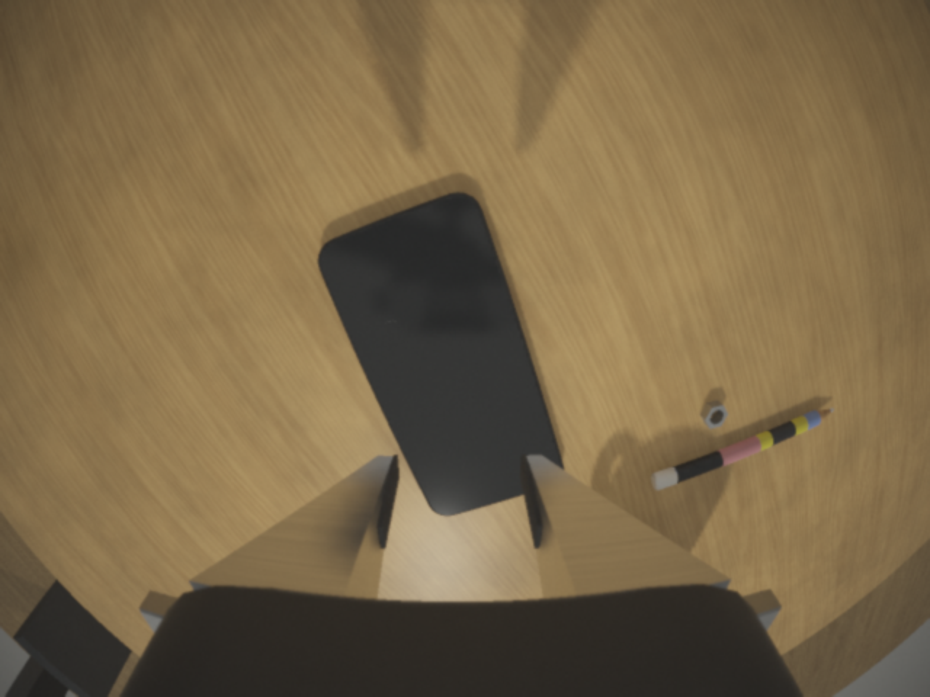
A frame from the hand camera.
Q1. How far is the phone from the end of the gripper fingers? Tell me briefly.
A1. 3 in, roughly.

Q2. What's the approach distance from the fingertips to the nut? Tell me briefly.
A2. Around 3 in forward.

Q3. How far is the pen from my fingertips? Tell me briefly.
A3. 7 in.

Q4. Along the gripper's pointing direction, would the surface at (900, 221) lie beyond a 2.5 in advance?
A4. yep

Q5. To line the hand up with the surface at (900, 221), how far left or right, and how far up or down? Answer in a sentence.
A5. Move the gripper 11 in to the right and 4 in up.

Q6. Say the move that gets the fingers lined up with the surface at (554, 93). Reply in plain English.
A6. 2 in to the right and 5 in up, then it's aligned.

Q7. Must the end effector translate rightward to align with the nut?
A7. yep

Q8. Along the hand's own axes, what displacement gets it to the surface at (265, 143)? Reply in plain English.
A8. 3 in to the left, 4 in up and 3 in forward, relative to the hand.

